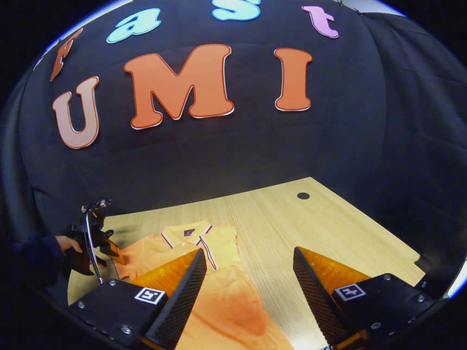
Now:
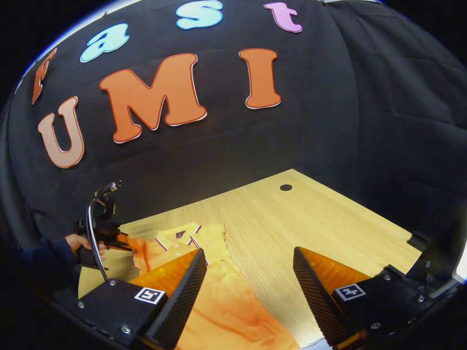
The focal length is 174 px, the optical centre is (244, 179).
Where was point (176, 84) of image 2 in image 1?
[206, 75]
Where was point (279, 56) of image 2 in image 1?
[314, 60]
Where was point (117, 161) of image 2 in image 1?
[131, 147]
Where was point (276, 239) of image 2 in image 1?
[289, 248]
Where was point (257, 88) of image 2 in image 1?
[288, 90]
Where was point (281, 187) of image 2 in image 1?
[298, 195]
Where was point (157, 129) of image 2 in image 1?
[180, 119]
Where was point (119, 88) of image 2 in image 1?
[144, 72]
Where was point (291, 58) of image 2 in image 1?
[325, 63]
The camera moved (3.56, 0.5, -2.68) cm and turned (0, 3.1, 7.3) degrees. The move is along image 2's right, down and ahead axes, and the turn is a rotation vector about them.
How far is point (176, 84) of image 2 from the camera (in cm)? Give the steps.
In image 1: (206, 75)
Lens distortion: too large to triangulate
Depth by eye ≈ 46.2 cm
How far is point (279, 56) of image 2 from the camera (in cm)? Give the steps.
In image 1: (314, 60)
Lens distortion: too large to triangulate
Depth by eye ≈ 52.0 cm
